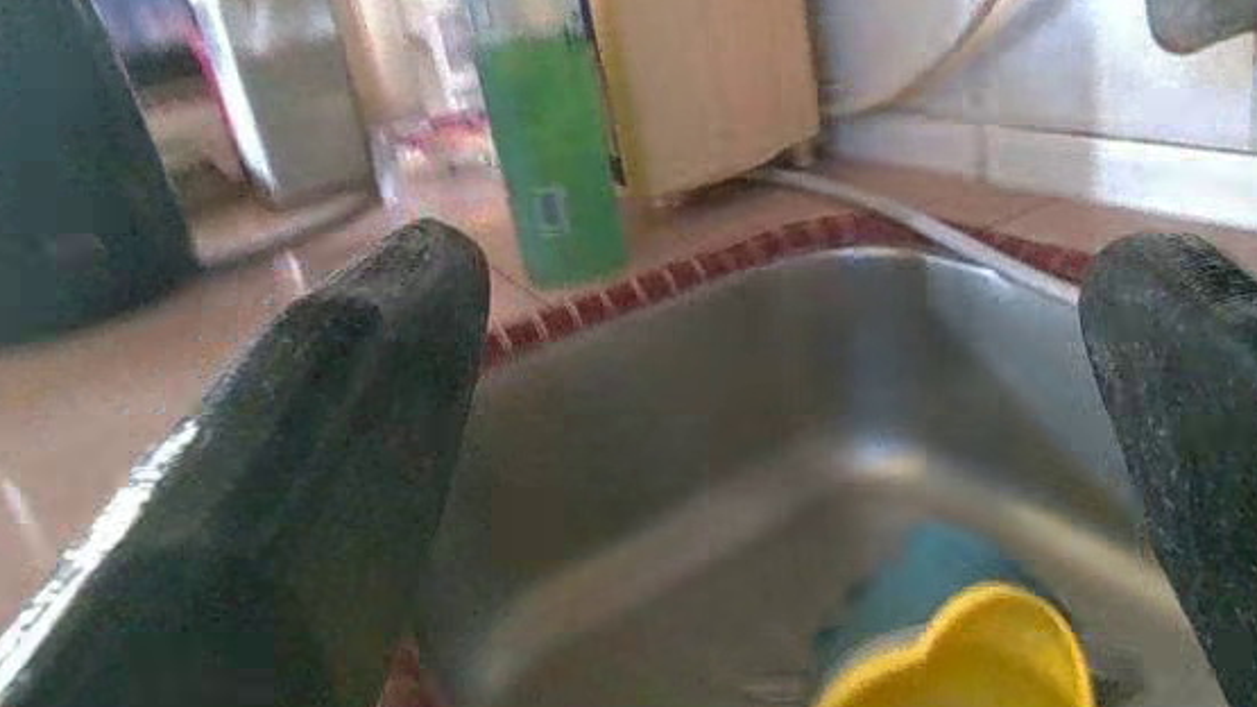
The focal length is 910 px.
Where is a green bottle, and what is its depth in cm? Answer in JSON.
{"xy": [535, 57], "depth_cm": 45.9}
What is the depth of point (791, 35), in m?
0.59
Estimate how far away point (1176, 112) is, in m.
0.44
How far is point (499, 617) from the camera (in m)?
0.44
